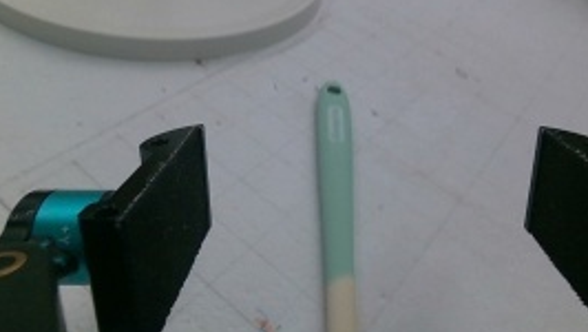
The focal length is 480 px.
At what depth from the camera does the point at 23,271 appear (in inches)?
2.49

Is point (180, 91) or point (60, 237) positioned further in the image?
point (180, 91)

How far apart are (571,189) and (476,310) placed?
9.0 centimetres

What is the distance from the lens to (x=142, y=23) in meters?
0.23

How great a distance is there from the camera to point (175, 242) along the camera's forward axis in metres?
0.09

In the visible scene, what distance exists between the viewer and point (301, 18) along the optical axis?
0.873 ft

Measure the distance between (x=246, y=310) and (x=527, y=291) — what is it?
103mm

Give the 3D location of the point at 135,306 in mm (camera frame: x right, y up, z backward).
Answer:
(-23, -21, -74)

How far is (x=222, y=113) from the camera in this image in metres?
0.21

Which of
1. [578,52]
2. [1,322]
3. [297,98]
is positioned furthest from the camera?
[578,52]

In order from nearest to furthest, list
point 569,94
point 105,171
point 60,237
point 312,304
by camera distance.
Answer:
point 60,237 → point 312,304 → point 105,171 → point 569,94

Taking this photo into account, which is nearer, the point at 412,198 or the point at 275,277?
the point at 275,277

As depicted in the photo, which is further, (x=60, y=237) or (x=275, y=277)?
(x=275, y=277)

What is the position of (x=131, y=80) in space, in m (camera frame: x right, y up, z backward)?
(-0.072, 0.038, -0.216)

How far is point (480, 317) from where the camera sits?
0.16m

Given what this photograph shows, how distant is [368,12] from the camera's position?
0.30 meters

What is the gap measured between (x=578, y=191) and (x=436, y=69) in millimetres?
193

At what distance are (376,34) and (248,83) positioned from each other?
0.10 m

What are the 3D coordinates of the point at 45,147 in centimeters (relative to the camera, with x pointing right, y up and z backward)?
(-9.2, 0.7, -18.2)

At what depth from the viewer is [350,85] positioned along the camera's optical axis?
0.793 ft

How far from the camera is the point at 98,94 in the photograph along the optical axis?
0.677ft

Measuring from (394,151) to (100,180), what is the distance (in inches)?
4.74

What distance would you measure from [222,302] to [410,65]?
0.17 meters
